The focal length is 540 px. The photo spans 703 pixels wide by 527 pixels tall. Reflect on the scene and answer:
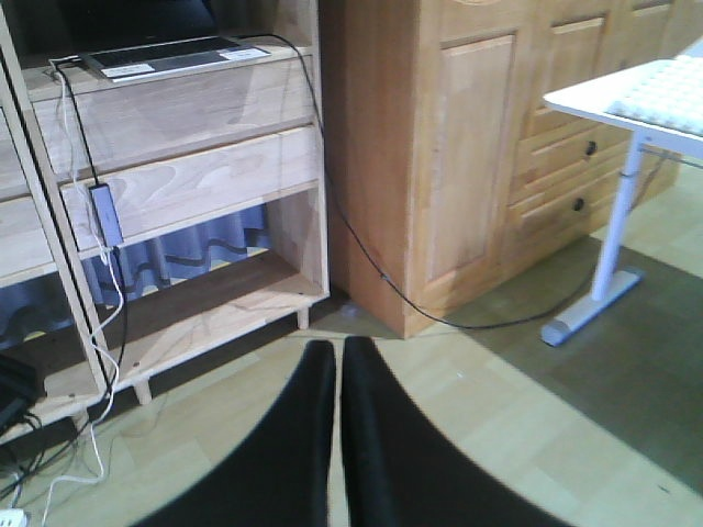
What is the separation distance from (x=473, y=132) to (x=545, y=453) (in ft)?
2.456

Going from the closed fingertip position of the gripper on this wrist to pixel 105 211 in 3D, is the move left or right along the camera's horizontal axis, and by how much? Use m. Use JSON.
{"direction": "left", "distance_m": 0.428}

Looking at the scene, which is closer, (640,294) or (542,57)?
(542,57)

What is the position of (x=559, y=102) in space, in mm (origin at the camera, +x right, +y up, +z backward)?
(487, 303, -1201)

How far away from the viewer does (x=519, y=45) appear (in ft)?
4.275

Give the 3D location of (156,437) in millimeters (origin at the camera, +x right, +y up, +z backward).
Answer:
(-413, -449, -1241)

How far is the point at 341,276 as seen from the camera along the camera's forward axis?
5.427ft

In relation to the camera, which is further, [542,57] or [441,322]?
[441,322]

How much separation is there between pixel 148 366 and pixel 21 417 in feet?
0.874

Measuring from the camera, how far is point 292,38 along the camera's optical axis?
1.212 metres

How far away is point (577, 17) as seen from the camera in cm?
141.0

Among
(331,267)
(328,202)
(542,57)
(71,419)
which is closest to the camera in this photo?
(71,419)

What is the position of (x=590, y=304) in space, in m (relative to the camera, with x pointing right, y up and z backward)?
(0.724, -0.185, -1.568)

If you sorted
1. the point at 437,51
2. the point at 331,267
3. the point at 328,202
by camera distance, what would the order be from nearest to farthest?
the point at 437,51, the point at 328,202, the point at 331,267

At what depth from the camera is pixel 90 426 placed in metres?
1.261

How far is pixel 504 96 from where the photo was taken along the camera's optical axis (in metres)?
1.344

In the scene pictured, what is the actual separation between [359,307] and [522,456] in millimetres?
616

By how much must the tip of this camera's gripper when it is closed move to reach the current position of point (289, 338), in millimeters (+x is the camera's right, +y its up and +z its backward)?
(-137, -246, -1397)

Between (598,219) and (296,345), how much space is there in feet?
4.032

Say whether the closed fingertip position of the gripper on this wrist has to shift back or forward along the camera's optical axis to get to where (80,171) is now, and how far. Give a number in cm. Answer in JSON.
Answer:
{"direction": "forward", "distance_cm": 86.6}

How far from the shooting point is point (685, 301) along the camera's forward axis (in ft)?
5.337

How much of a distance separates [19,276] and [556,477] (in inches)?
44.23

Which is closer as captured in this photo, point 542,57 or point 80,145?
point 80,145

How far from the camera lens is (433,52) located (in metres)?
1.131

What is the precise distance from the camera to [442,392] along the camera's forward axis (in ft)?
4.398

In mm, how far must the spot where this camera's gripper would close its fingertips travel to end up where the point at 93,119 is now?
979

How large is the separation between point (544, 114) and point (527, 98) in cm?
10.7
